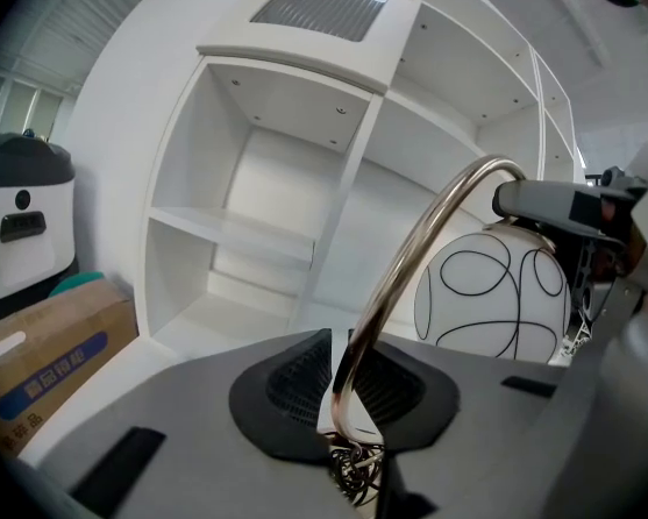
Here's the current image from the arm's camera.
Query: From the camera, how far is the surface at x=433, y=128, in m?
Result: Somewhere near 0.188 metres.
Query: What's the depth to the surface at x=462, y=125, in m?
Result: Estimated at 0.370 metres.
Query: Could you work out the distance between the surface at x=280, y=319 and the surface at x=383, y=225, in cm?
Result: Around 38.4 centimetres.
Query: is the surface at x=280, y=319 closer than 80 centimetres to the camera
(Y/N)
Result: Y
